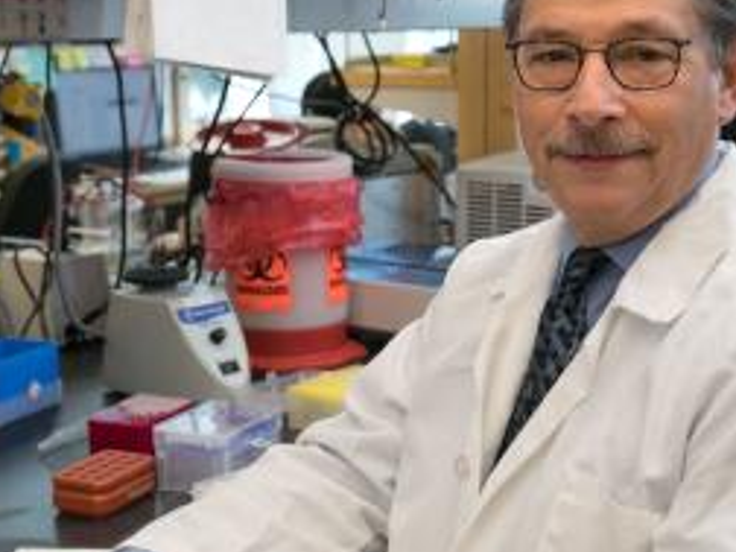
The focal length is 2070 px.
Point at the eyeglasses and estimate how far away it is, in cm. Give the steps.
Pixel: (617, 56)
Edge pixels: (515, 62), (681, 59)
Size in pixels = sqrt((681 - 515)^2 + (62 - 59)^2) = 166 px
Real size ≈ 14.2 cm
Distance = focal length * real size / size in pixels = 2070 * 14.2 / 166 = 177.1 cm
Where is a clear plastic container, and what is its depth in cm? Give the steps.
Pixel: (211, 442)
Edge pixels: (156, 471), (281, 413)
Size in pixels = sqrt((281 - 156)^2 + (471 - 413)^2) = 138 px
Real size ≈ 13.5 cm
Distance = focal length * real size / size in pixels = 2070 * 13.5 / 138 = 202.5 cm
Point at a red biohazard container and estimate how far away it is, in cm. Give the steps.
Pixel: (287, 252)
Edge pixels: (273, 153), (299, 369)
Size in pixels = sqrt((299 - 273)^2 + (369 - 153)^2) = 218 px
Real size ≈ 25.1 cm
Distance = focal length * real size / size in pixels = 2070 * 25.1 / 218 = 238.3 cm
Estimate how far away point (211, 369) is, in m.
2.238
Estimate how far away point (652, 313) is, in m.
1.757
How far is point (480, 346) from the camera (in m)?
1.892
